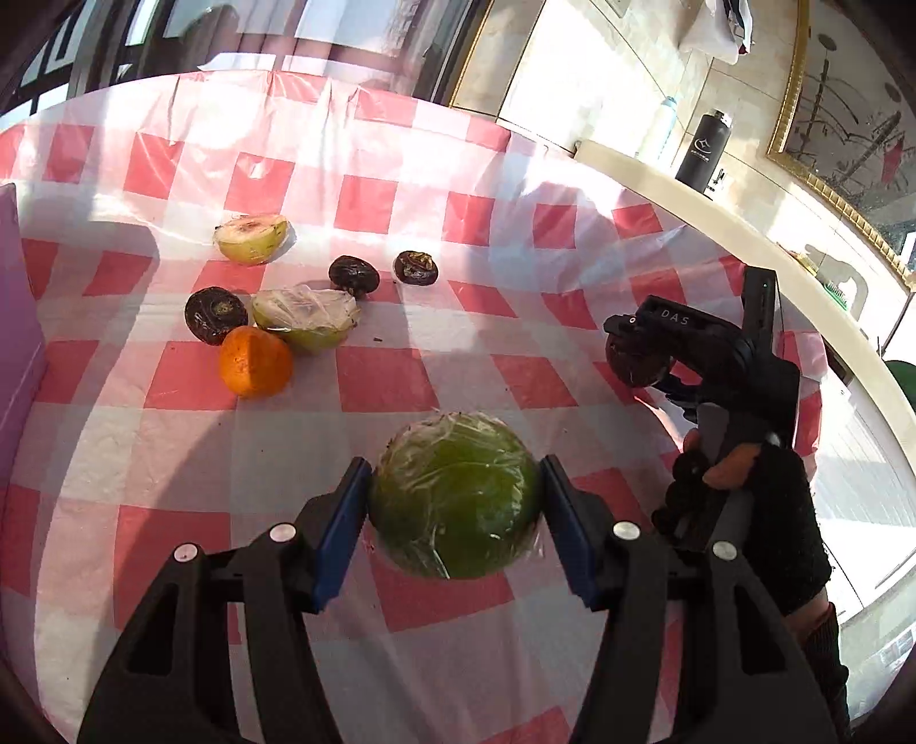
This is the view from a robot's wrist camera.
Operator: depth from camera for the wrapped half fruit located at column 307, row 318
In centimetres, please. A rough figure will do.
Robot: Roughly 17 cm.
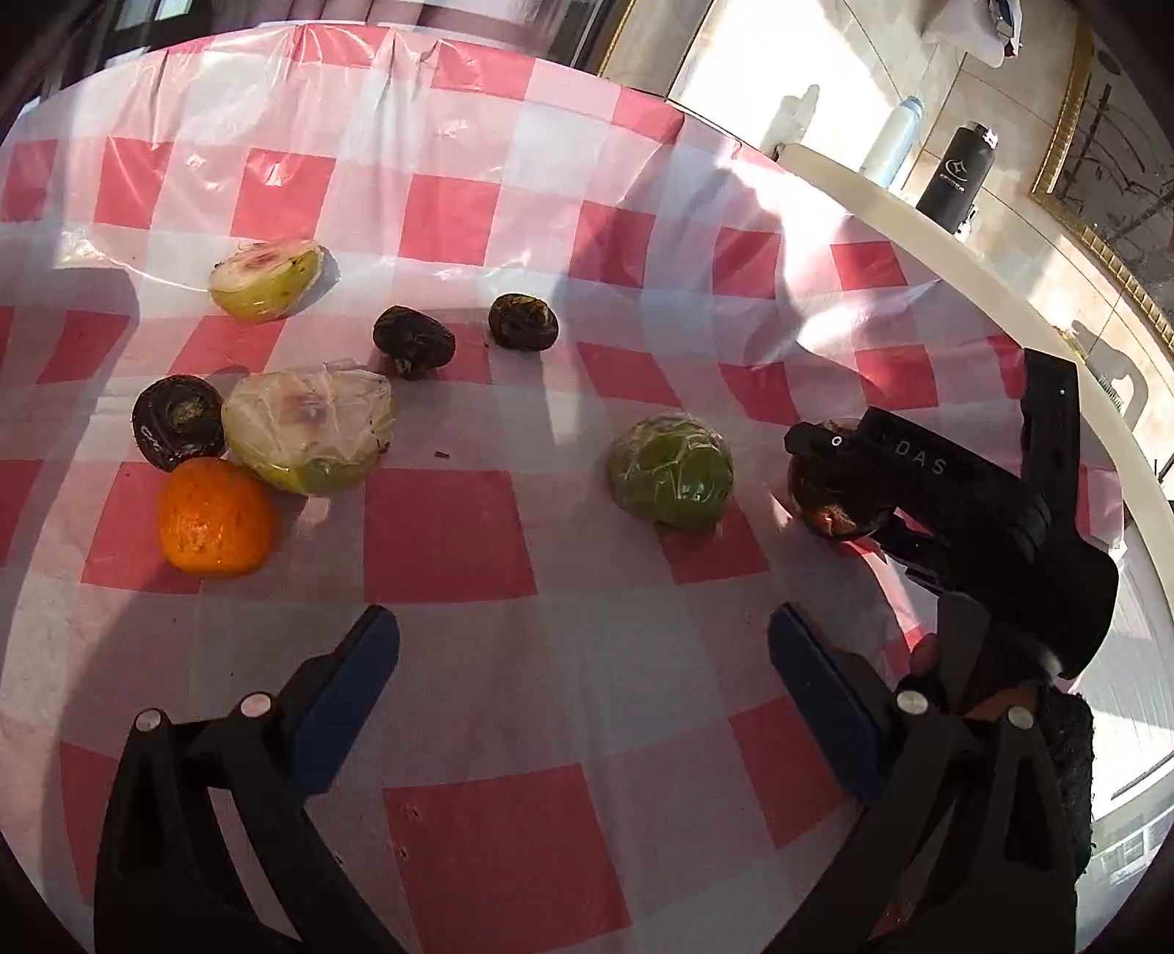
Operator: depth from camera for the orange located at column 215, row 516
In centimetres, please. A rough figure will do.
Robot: Roughly 9 cm.
